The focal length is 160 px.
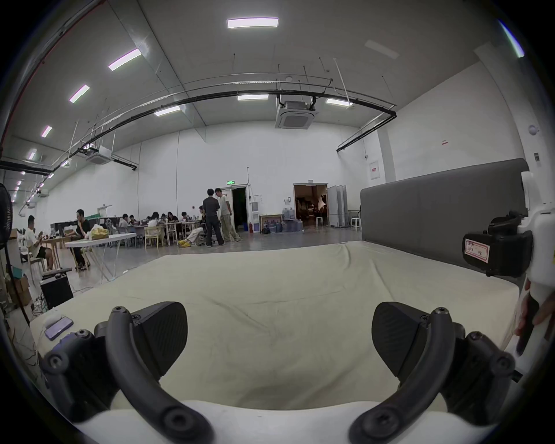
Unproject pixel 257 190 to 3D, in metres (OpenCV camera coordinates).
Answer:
(-0.910, -1.429, 7.076)

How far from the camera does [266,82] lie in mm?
3201

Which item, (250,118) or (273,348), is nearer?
(273,348)

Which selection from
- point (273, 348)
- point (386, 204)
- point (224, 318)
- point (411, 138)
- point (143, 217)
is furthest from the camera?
point (143, 217)

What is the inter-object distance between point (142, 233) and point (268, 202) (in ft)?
17.132

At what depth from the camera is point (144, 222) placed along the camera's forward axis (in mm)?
4939

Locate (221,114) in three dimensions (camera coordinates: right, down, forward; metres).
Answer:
(-2.474, -4.737, 5.964)

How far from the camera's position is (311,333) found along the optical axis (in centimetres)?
37.4

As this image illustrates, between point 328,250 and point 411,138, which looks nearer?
point 328,250

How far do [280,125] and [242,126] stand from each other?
11.916 ft

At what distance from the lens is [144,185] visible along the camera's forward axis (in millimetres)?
6330

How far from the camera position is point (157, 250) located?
3.872 m

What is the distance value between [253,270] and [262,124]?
7760 mm

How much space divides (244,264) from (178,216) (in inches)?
281.12

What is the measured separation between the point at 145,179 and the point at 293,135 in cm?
763.4

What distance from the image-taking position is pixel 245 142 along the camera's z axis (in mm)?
6870

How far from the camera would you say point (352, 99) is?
3296 millimetres

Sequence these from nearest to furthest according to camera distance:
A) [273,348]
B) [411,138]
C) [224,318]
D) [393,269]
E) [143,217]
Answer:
[273,348] < [224,318] < [393,269] < [411,138] < [143,217]

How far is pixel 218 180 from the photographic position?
685.3 centimetres

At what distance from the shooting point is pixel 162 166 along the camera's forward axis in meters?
6.425

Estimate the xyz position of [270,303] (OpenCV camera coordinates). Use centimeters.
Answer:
(-2.7, 29.6, 55.6)

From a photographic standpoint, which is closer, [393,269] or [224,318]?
[224,318]

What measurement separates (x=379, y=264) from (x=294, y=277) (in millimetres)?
492
